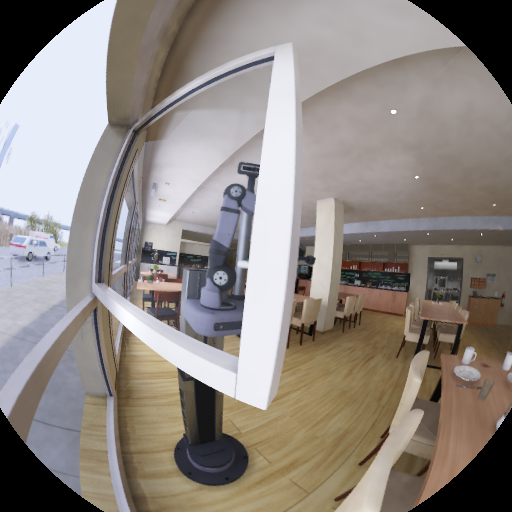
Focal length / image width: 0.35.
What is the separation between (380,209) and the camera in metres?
3.52

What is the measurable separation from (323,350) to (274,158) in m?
3.04

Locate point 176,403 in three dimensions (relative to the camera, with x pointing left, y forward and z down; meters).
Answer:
(0.696, 1.084, 1.290)

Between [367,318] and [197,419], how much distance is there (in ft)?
18.19

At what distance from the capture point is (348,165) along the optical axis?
222.9 centimetres

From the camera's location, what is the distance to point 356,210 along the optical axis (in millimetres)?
3955

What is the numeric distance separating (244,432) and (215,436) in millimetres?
362

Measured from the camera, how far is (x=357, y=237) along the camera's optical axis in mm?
5463

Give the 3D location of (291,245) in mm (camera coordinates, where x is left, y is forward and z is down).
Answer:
(-60, 299, -18)

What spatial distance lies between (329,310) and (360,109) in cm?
349.4

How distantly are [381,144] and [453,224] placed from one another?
3.48 meters

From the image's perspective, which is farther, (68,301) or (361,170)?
(361,170)

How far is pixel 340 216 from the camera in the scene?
3.62m

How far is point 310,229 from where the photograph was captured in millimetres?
6434

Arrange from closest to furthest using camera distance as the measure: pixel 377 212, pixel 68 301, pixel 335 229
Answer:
pixel 68 301 → pixel 335 229 → pixel 377 212

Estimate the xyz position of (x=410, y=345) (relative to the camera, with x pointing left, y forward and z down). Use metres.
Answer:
(-3.040, 2.279, 1.761)

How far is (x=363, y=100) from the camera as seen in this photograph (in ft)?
3.35

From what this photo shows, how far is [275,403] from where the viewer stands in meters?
1.29

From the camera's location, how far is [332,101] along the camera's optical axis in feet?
3.84

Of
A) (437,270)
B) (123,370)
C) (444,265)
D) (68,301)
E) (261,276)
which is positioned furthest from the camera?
(437,270)

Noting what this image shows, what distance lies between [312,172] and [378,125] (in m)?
1.47

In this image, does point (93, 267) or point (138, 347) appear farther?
point (138, 347)

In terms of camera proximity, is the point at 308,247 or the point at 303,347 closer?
the point at 303,347
